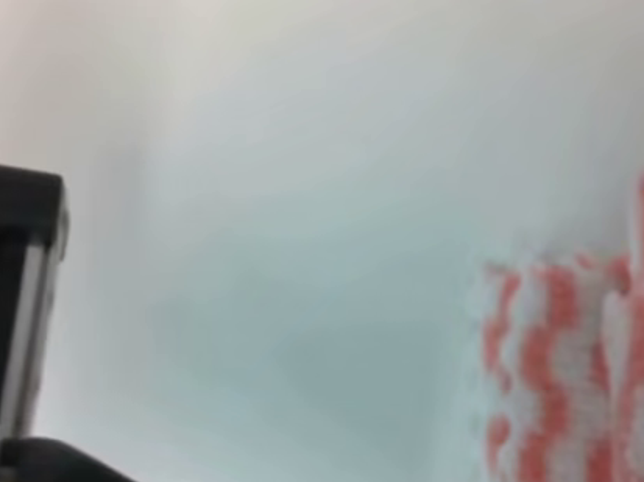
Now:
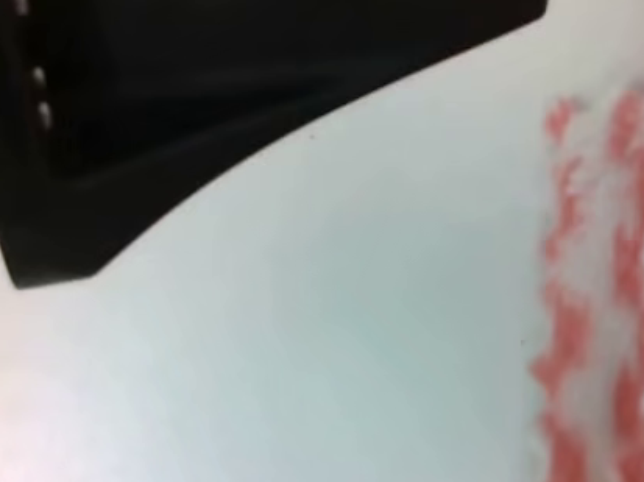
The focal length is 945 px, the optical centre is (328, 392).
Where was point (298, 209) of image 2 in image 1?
[200, 410]
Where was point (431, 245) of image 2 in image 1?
[309, 437]
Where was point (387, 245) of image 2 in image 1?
[274, 438]
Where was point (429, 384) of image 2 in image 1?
out of view
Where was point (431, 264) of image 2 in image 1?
[310, 452]
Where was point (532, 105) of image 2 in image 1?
[379, 330]
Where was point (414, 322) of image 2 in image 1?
out of view
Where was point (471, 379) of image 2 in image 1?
out of view
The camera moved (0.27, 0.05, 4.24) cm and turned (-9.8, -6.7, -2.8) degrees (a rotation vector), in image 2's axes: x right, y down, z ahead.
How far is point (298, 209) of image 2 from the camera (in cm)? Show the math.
In image 1: (200, 410)
Lens distortion: small
Without the rotation = (200, 410) rotated by (9.8, 6.7, 2.8) degrees = (314, 244)
Disparity in y = 244 - 209 = 35 px
Pixels from centre = 244 - 392 = -148 px
Depth = (focal length * move down - pixels from centre * move ahead) / disparity = (945 * 0.05 - (-148) * 4.24) / 35 = (47.25 - (-627.52)) / 35 = 674.77 / 35 = 19.3 cm
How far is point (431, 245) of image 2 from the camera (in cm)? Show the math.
In image 1: (309, 437)
Lens distortion: small
Without the rotation = (309, 437) rotated by (9.8, 6.7, 2.8) degrees = (422, 276)
Disparity in y = 276 - 245 = 31 px
Pixels from centre = 276 - 392 = -116 px
Depth = (focal length * move down - pixels from centre * move ahead) / disparity = (945 * 0.05 - (-116) * 4.24) / 31 = (47.25 - (-491.84)) / 31 = 539.09 / 31 = 17.4 cm
